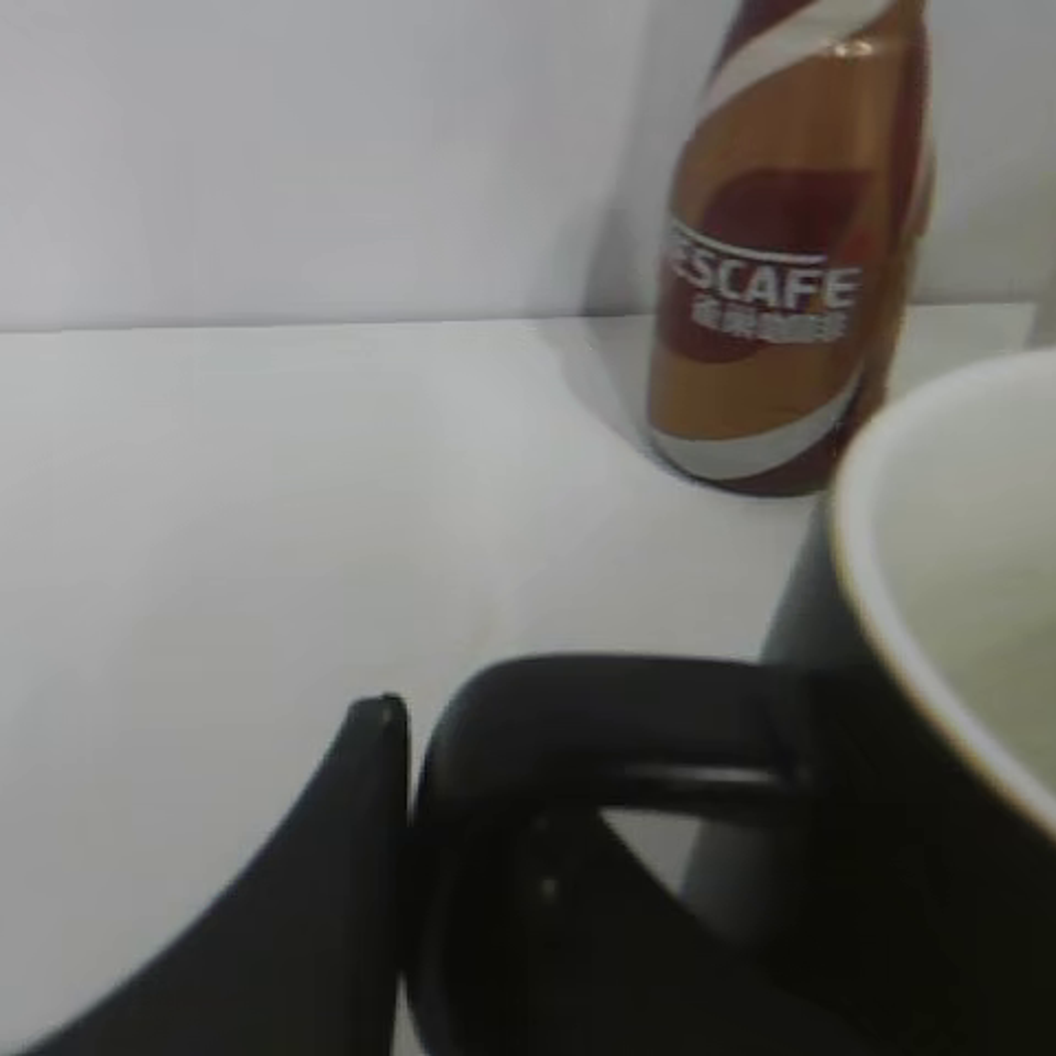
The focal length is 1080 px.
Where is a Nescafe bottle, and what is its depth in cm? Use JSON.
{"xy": [790, 240], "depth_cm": 22.7}
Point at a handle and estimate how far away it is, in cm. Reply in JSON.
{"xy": [614, 746], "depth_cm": 8.0}
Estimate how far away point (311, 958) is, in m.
0.071
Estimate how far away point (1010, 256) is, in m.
0.343
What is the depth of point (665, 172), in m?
0.318
